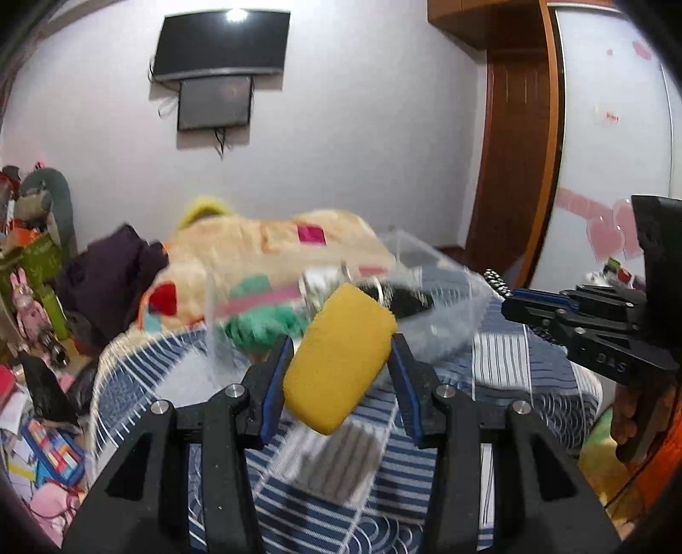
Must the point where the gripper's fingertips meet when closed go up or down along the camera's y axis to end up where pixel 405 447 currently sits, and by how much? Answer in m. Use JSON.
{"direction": "down", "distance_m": 0.101}

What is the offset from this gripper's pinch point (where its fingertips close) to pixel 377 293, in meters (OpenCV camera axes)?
(0.035, -0.017, 0.122)

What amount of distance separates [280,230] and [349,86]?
3.914ft

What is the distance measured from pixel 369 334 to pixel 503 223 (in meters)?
2.25

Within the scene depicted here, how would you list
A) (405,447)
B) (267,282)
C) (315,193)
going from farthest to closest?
1. (315,193)
2. (267,282)
3. (405,447)

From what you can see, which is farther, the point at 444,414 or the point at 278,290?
the point at 278,290

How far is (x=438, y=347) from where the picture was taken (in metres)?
0.24

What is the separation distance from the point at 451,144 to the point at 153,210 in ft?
7.18

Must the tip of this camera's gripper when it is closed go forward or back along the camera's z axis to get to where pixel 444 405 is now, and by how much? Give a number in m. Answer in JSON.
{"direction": "back", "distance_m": 0.063}

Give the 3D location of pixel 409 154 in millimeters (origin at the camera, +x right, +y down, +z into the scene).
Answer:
(491, -881, 1710)

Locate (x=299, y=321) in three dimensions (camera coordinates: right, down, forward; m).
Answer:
(-0.034, 0.037, 0.207)

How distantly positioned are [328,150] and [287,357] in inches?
62.16

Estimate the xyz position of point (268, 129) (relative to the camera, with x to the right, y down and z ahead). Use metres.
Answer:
(-0.404, -0.814, 1.256)

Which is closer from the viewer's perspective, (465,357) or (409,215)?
(465,357)

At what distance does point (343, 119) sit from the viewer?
1.40 meters

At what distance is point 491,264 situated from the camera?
2029 mm

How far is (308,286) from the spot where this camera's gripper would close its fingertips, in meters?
0.11

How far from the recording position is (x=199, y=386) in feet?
0.69

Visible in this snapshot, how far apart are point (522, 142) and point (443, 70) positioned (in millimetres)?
844

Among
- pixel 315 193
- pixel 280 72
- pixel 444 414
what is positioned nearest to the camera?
pixel 444 414

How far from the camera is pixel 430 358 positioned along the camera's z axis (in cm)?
24.3

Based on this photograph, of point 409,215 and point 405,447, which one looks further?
point 409,215

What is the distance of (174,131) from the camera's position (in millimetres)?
1023

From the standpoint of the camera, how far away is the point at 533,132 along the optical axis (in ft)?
4.55

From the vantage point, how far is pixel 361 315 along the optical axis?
0.12 meters

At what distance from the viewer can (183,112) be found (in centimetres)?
94.7

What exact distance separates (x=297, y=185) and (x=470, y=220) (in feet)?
5.33
